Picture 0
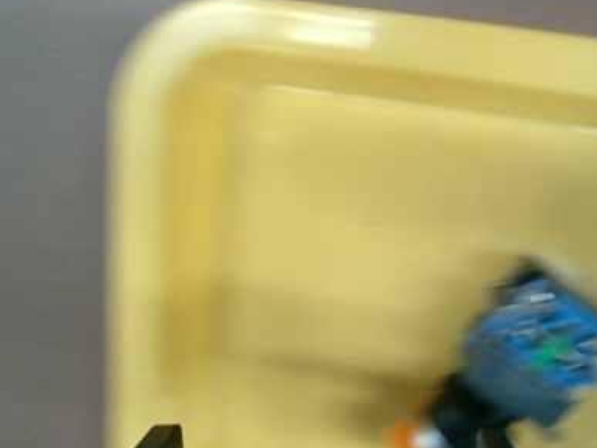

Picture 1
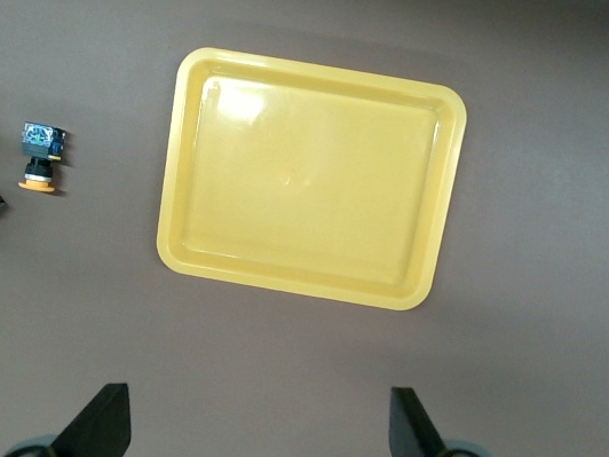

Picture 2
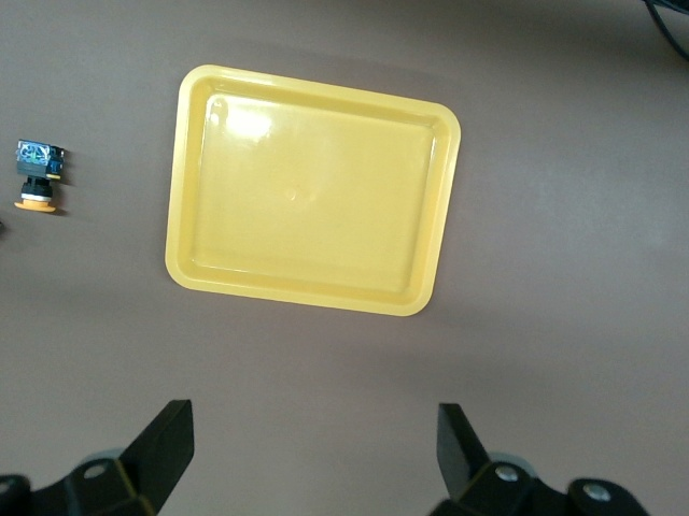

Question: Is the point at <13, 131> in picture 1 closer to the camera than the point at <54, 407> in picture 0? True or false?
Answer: false

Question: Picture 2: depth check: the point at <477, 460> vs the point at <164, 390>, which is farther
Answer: the point at <164, 390>

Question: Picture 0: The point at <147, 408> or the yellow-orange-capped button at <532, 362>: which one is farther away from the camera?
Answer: the point at <147, 408>

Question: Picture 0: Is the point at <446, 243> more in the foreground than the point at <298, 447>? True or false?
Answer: true

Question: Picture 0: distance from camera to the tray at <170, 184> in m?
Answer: 0.19m

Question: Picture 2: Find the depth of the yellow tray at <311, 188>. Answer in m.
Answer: 0.53m

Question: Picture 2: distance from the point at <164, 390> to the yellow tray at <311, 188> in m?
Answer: 0.34m

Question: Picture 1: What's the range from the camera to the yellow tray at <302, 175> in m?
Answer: 0.54m

